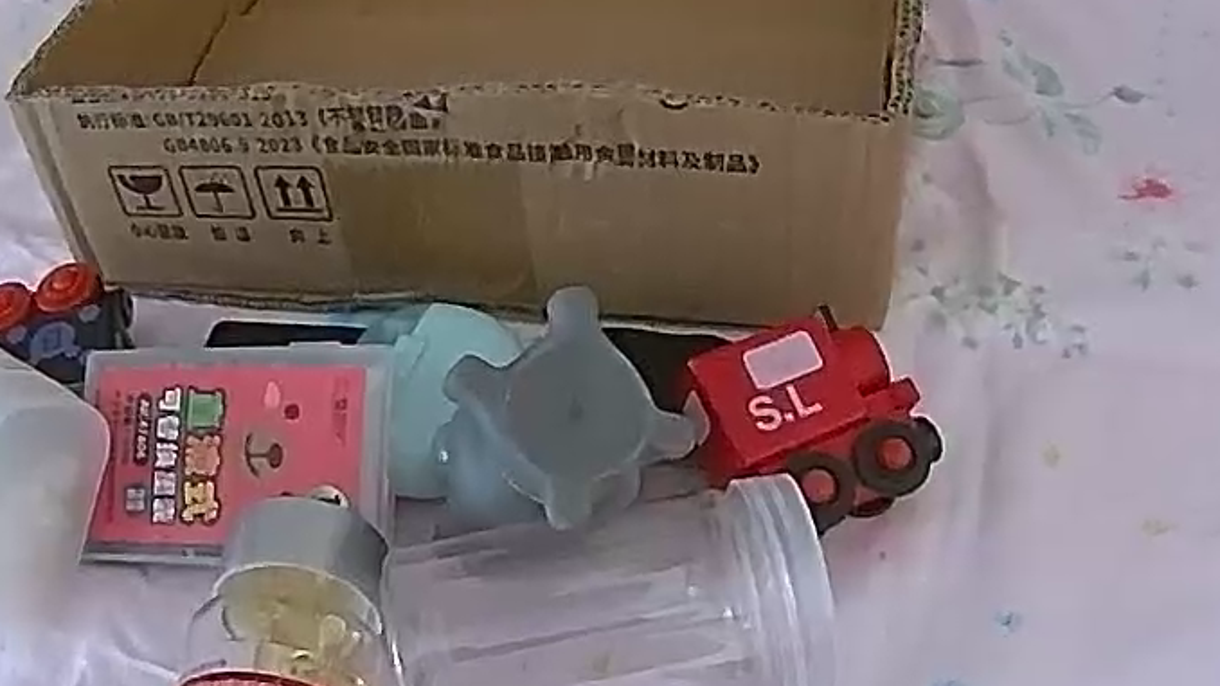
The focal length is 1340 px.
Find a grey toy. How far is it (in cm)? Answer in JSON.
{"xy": [551, 434], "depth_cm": 26.9}
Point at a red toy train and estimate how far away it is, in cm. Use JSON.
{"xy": [801, 402], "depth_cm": 31.5}
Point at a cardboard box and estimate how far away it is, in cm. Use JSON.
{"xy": [501, 36], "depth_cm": 45.0}
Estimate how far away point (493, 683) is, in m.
0.302
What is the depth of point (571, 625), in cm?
31.1
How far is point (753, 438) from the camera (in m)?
0.308
